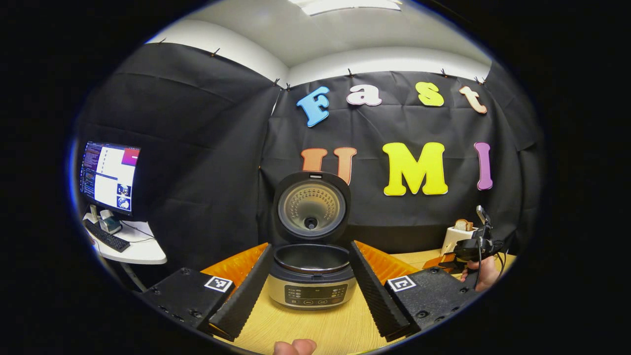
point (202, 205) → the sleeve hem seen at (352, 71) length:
not in this picture
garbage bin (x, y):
no garbage bin in this image
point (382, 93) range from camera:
77.1 cm
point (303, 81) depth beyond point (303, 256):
115.5 cm
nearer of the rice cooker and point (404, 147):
the rice cooker
